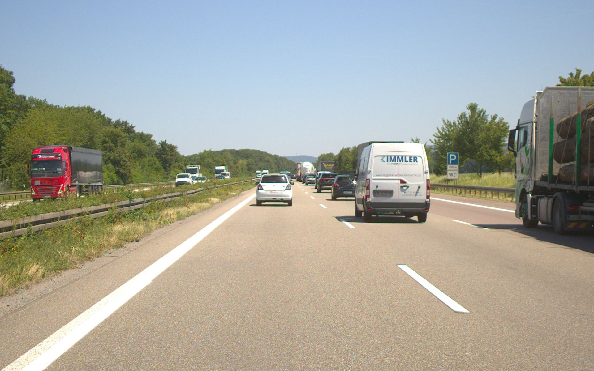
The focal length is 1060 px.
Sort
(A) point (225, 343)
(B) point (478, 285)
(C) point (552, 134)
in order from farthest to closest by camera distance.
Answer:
(C) point (552, 134)
(B) point (478, 285)
(A) point (225, 343)

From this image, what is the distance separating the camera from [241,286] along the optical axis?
1431cm

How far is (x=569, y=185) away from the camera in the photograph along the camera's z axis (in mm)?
26646

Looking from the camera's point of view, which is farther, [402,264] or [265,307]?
[402,264]

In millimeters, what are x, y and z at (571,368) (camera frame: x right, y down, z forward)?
(2188, 1473, 8395)

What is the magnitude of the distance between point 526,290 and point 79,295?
5881mm

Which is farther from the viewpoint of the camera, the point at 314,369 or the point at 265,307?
the point at 265,307

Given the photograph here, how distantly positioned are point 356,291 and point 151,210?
17937mm

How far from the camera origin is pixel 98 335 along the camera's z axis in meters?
9.95

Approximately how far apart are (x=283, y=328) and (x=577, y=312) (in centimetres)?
361

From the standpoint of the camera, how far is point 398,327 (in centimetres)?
1056

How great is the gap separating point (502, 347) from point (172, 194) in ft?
98.8

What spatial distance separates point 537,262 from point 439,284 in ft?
15.4

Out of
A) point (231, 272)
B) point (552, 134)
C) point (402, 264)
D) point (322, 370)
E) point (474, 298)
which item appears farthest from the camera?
point (552, 134)

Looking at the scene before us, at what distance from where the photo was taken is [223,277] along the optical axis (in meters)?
15.5

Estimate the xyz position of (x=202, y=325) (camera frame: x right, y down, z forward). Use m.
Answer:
(-0.93, 1.44, 10.72)

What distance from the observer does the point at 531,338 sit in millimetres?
9975

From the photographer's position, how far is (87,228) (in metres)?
21.5

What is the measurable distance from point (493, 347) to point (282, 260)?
30.4 ft

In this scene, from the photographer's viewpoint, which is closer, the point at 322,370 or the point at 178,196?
the point at 322,370

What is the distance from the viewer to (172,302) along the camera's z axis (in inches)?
497

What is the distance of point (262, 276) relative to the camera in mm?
15650

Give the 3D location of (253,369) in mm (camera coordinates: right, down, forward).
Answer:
(-322, 1456, 8275)
